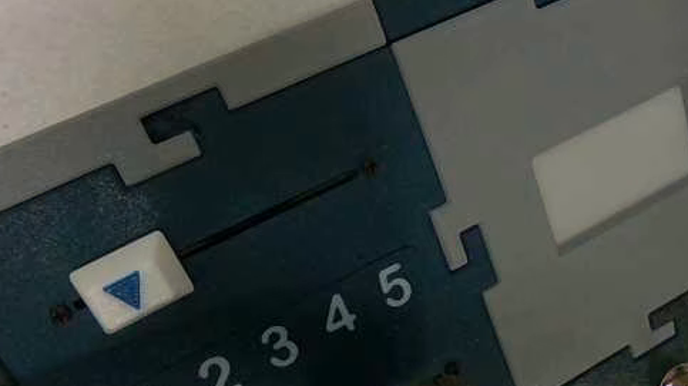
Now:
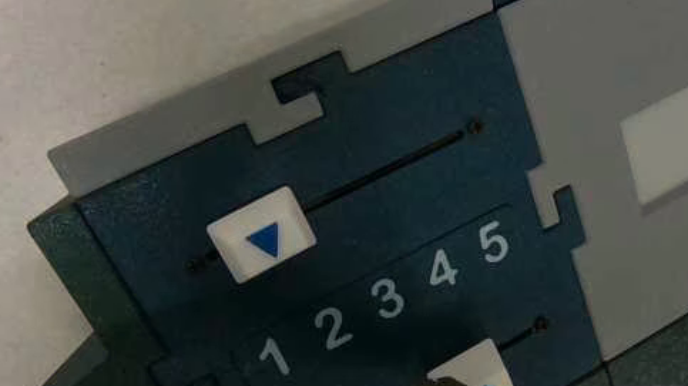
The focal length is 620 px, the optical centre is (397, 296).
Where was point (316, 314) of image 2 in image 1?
[201, 364]
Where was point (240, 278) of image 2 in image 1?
[108, 328]
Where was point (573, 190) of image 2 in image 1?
[481, 229]
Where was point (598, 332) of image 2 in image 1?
[516, 377]
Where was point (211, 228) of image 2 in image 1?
[75, 275]
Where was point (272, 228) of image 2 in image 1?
[134, 277]
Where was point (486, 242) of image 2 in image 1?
[387, 286]
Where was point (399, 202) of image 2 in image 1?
[289, 246]
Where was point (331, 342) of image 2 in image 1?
out of view
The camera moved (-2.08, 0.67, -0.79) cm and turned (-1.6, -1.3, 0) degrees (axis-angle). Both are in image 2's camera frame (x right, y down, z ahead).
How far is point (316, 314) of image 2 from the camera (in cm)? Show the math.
Same point in image 1: (201, 364)
Lens distortion: small
Corrected for the turn = (201, 364) rotated by (1.6, 1.3, 0) degrees = (217, 346)
Disparity in x = 217 − 316 = -99 px
Pixels from centre = 217 − 397 = -180 px
Depth = (focal length × move right − pixels from centre × move ahead) ÷ disparity = (620 × (-2.08) − (-180) × (-0.79)) ÷ (-99) = (-1289.6 − 142.2) ÷ (-99) = -1431.8 ÷ (-99) = 14.5 cm
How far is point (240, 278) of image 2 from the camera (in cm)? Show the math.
Same point in image 1: (108, 328)
Lens distortion: small
Corrected for the turn = (108, 328) rotated by (1.6, 1.3, 0) degrees = (125, 310)
Disparity in x = 125 − 240 = -115 px
Pixels from centre = 125 − 397 = -272 px
Depth = (focal length × move right − pixels from centre × move ahead) ÷ disparity = (620 × (-2.08) − (-272) × (-0.79)) ÷ (-115) = (-1289.6 − 214.88) ÷ (-115) = -1504.48 ÷ (-115) = 13.1 cm
